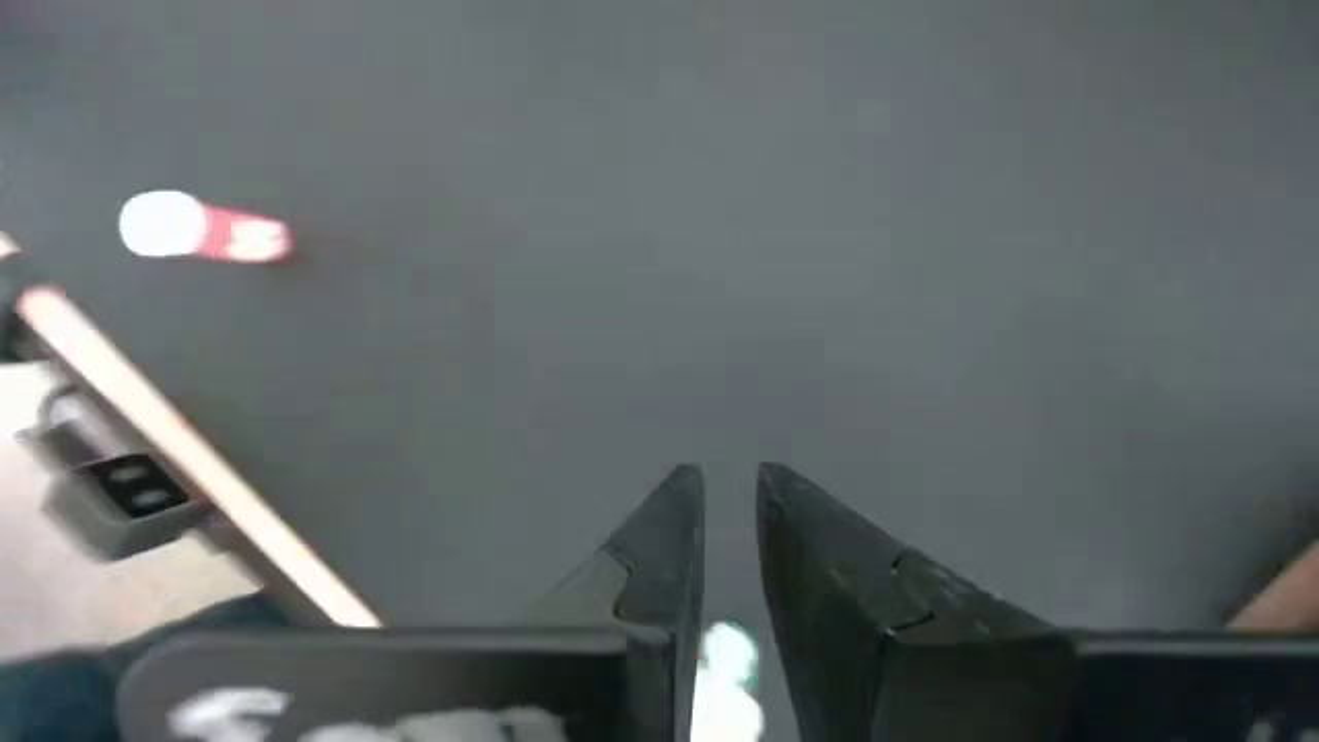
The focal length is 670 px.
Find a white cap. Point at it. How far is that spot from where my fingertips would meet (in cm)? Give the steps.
Where the fingertips would meet: pixel (727, 487), depth ~ 10.9 cm
White cap: pixel (161, 215), depth ~ 29.0 cm
Forward = object depth - fingertip depth = 29.0 - 10.9 = 18.1 cm
Right of the fingertips ~ -23.0 cm
Down from the fingertips ~ -8.8 cm
Straight-line distance = sqrt(forward**2 + right**2 + down**2) = sqrt(18.1**2 + (-23.0)**2 + (-8.8)**2) = 30.6 cm
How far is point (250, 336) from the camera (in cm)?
35.6
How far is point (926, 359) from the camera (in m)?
0.29
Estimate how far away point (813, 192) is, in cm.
29.2
